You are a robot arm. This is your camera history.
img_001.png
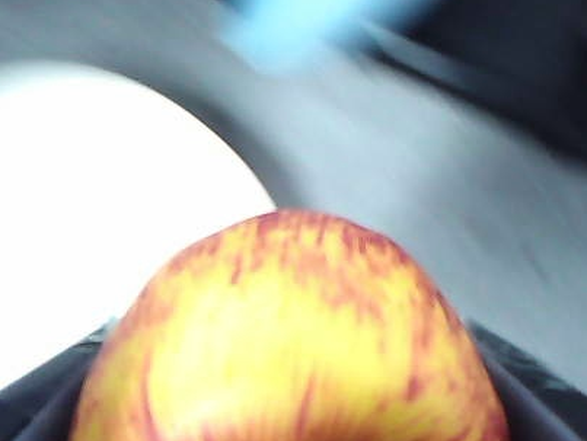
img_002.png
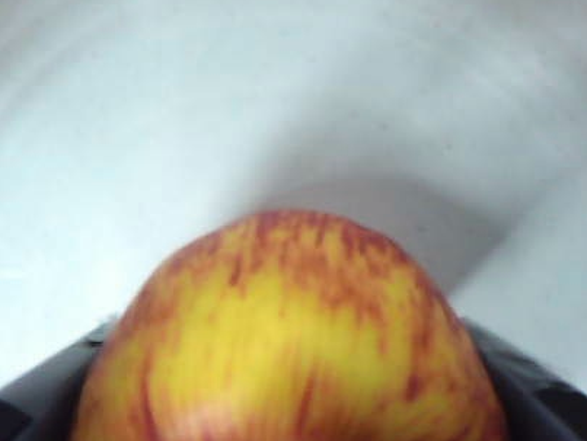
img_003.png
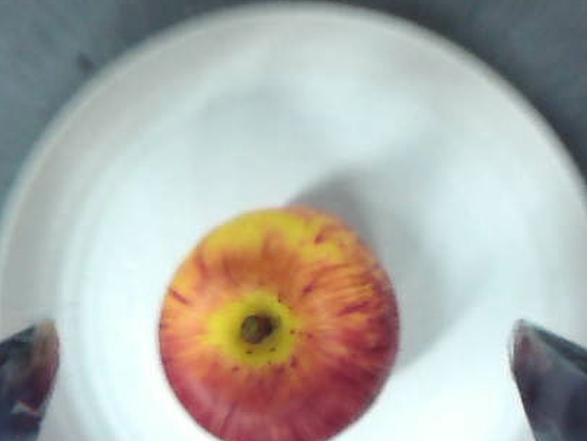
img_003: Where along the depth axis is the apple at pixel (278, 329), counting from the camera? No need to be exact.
168 mm or so.
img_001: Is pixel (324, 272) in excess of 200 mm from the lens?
No.
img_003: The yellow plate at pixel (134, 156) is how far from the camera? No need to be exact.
Maybe 240 mm.
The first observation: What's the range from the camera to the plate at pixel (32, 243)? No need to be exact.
Around 300 mm.
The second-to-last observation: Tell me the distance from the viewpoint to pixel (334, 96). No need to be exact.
It's about 141 mm away.
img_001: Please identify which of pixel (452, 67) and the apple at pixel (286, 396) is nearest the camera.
The apple at pixel (286, 396) is closer to the camera.
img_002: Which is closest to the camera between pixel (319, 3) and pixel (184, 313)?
Pixel (184, 313) sits closer.
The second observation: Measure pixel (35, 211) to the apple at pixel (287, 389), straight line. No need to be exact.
Roughly 94 mm in a straight line.
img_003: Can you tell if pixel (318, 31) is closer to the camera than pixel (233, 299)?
No.
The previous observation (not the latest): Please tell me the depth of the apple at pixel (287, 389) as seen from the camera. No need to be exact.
Roughly 81 mm from the viewpoint.
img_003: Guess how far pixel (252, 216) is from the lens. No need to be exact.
180 mm.
